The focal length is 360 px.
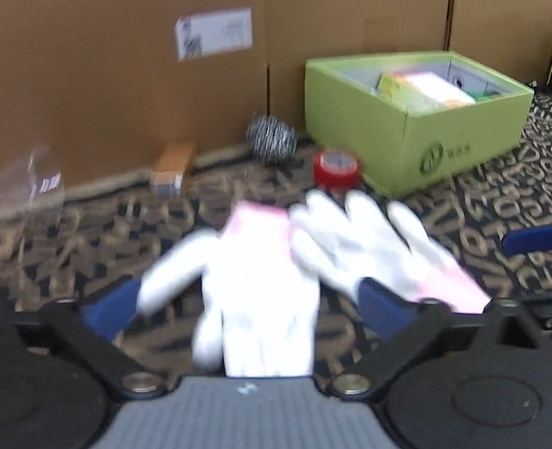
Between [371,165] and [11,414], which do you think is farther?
[371,165]

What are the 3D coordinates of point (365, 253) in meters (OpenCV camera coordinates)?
(0.071, 0.023, 0.280)

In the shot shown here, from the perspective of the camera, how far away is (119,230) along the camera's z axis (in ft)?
1.04

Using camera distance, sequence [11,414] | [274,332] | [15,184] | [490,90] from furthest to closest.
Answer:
1. [490,90]
2. [15,184]
3. [274,332]
4. [11,414]

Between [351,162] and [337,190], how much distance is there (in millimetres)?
36

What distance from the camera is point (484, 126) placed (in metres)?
0.38

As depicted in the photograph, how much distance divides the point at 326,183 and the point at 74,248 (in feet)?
0.85

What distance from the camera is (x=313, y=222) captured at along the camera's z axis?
0.29 meters

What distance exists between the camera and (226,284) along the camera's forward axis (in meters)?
0.25

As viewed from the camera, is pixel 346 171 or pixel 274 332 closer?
pixel 274 332

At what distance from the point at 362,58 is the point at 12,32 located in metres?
0.44

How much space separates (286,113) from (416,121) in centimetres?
19.2

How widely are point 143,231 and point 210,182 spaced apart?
101mm

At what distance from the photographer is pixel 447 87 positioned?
0.45m

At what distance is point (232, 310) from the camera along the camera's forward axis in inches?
9.09

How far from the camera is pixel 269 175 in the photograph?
0.40m

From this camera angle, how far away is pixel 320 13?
40.3cm

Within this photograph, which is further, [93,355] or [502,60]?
[502,60]

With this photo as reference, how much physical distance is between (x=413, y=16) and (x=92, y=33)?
45.9cm

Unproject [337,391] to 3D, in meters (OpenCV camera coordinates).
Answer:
(0.012, 0.032, 0.064)

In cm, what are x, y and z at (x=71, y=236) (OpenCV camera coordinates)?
(-19.5, 1.4, 30.7)

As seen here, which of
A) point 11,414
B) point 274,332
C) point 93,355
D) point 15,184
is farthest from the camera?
point 15,184

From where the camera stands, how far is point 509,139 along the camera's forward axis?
16.88 inches
